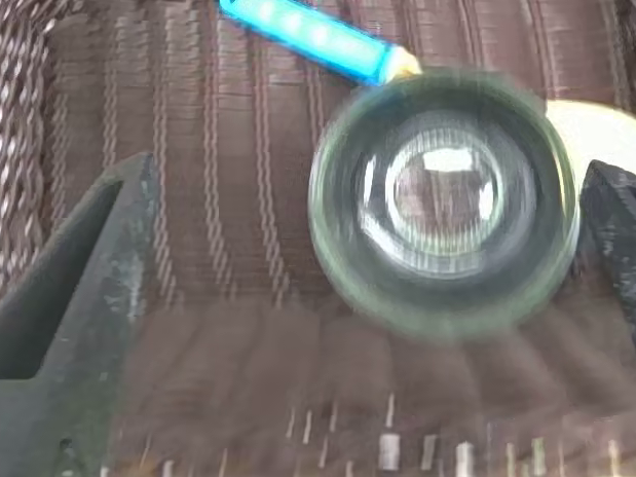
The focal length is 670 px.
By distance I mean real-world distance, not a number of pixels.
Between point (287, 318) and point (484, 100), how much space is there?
0.099 metres

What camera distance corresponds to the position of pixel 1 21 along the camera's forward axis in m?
0.243

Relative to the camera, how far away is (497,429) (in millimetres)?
154

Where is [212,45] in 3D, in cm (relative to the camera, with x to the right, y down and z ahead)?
(-4.2, -7.7, 25.9)

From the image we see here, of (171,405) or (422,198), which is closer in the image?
(171,405)

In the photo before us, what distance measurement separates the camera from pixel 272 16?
0.245m

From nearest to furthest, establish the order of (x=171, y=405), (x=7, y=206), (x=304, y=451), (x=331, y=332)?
(x=304, y=451) → (x=171, y=405) → (x=331, y=332) → (x=7, y=206)

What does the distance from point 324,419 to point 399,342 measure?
0.184 ft

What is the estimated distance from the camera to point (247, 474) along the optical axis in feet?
0.504

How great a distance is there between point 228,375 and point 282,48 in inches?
5.11

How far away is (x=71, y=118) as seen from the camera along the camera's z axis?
0.259 m

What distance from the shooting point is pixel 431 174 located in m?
0.227

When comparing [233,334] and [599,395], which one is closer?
[599,395]

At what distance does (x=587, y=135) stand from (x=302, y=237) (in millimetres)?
108

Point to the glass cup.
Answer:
(447, 198)

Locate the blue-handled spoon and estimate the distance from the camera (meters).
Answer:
(301,32), 0.243 meters

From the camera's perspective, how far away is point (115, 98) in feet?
0.850

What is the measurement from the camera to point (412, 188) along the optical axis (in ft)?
0.746

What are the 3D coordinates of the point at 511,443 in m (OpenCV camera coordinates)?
(0.043, 0.045, 0.150)
